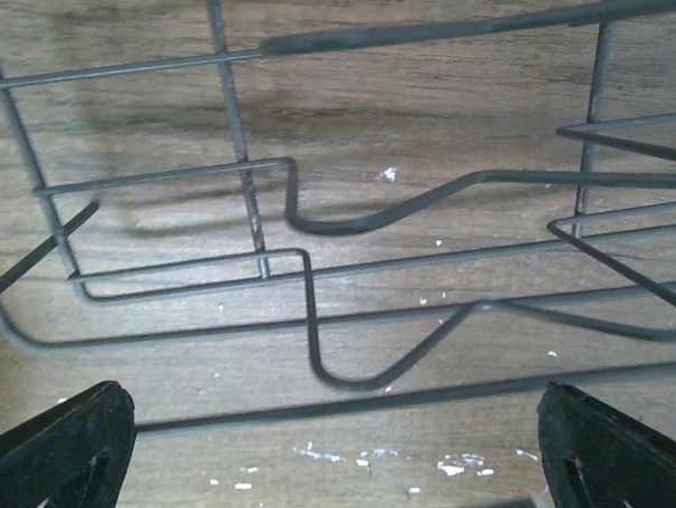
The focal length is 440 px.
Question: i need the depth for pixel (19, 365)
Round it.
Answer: 18 centimeters

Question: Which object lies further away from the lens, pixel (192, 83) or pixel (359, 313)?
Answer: Pixel (359, 313)

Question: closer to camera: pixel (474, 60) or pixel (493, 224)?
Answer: Pixel (474, 60)

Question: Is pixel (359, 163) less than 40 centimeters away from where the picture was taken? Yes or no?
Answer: Yes

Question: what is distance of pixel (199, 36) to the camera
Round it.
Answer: 13 centimeters

